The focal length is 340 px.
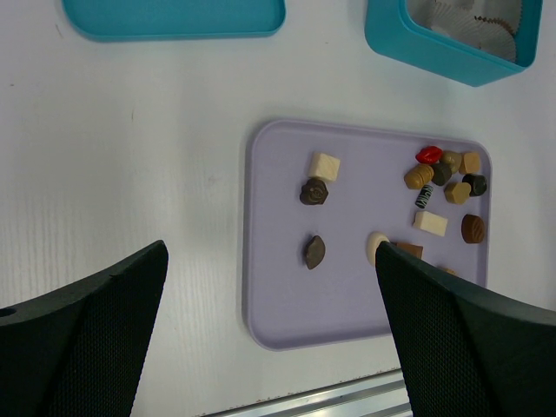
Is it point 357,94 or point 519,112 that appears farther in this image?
point 519,112

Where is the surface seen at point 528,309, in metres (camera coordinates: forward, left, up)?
(0.078, -0.058, -0.023)

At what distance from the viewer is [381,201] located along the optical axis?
370 millimetres

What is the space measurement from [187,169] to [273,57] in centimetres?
13.5

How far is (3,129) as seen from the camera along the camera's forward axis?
250 mm

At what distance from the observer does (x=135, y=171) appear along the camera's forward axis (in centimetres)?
28.3

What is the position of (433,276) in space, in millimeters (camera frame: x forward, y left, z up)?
(103, -47, -20)

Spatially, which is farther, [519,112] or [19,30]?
[519,112]

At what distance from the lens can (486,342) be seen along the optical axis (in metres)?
0.073

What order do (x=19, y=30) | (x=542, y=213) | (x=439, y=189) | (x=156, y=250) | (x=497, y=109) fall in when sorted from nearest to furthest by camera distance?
(x=156, y=250)
(x=19, y=30)
(x=439, y=189)
(x=497, y=109)
(x=542, y=213)

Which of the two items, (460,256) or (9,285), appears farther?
(460,256)

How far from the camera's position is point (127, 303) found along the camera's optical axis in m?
0.109

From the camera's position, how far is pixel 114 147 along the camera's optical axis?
0.908 feet

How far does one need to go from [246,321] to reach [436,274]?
242 millimetres

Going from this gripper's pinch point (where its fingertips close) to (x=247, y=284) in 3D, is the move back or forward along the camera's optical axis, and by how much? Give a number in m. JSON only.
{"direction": "forward", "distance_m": 0.167}

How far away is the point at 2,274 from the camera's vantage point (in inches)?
9.92

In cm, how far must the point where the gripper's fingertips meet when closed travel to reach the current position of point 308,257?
18.3

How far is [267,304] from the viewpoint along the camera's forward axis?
32.7 centimetres

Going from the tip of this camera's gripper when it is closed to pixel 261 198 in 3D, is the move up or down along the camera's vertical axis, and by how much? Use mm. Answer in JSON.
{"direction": "up", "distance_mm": 29}

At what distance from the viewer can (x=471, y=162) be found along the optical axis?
1.317 feet

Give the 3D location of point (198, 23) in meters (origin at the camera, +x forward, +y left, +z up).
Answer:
(0.295, 0.070, 0.163)

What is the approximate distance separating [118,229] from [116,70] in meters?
0.130

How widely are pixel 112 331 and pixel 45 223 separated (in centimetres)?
21.0

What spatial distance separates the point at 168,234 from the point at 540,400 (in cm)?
27.3

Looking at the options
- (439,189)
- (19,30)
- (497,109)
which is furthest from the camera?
(497,109)

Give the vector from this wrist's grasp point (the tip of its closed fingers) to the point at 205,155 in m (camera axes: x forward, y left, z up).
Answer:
(0.154, 0.062, 0.067)

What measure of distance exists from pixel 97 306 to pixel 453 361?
0.311 feet
